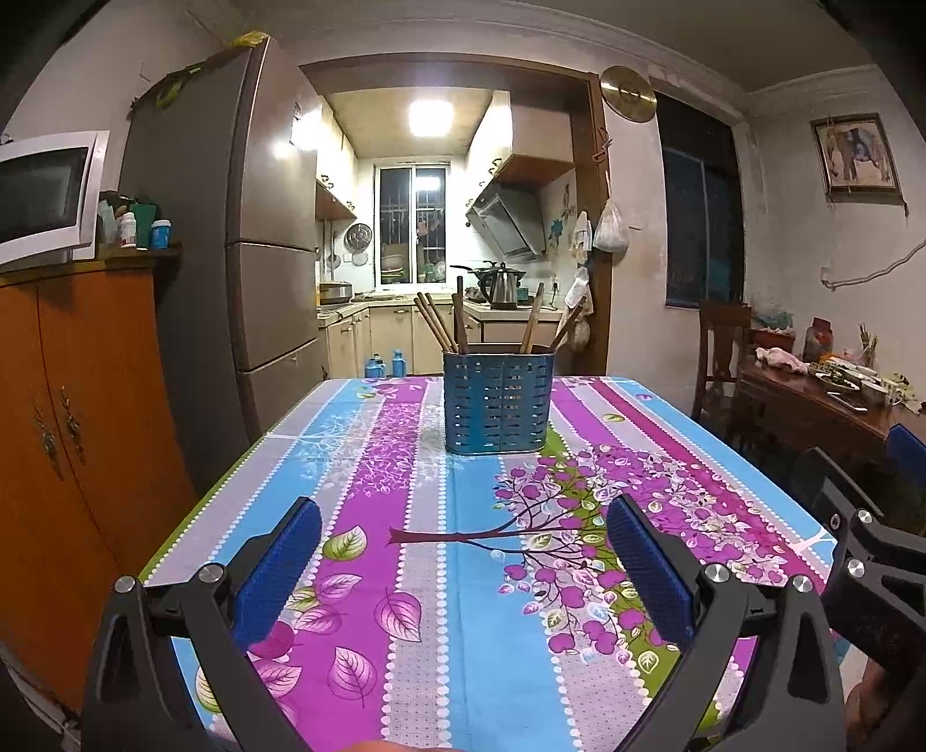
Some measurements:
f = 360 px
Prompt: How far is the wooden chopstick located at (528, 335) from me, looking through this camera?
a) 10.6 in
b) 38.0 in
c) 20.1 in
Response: c

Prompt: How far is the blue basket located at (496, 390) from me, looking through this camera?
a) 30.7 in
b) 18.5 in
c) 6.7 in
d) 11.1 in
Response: b

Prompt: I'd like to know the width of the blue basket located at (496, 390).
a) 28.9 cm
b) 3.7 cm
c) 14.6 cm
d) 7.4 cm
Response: c

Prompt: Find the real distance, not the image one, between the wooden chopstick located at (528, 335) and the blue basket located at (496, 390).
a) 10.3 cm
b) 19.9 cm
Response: a

